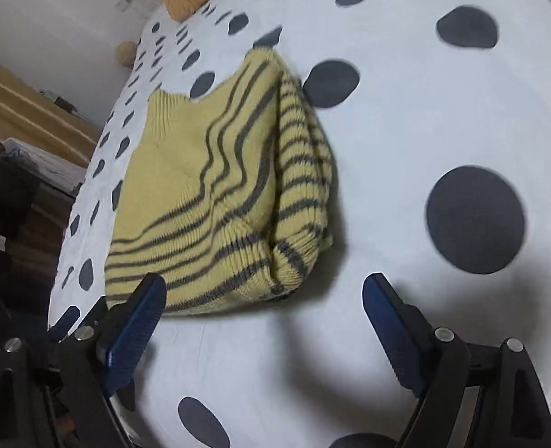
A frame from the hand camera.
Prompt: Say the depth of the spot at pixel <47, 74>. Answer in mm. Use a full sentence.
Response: The depth of the spot at pixel <47, 74> is 1307 mm.

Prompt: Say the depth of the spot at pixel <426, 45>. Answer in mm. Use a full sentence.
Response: The depth of the spot at pixel <426, 45> is 170 mm.

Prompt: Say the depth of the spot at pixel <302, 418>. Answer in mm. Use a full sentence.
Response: The depth of the spot at pixel <302, 418> is 144 mm.

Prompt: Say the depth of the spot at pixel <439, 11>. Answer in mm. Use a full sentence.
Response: The depth of the spot at pixel <439, 11> is 167 mm.

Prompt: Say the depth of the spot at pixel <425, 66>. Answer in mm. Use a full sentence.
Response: The depth of the spot at pixel <425, 66> is 167 mm.

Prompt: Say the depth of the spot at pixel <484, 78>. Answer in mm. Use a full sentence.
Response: The depth of the spot at pixel <484, 78> is 133 mm.

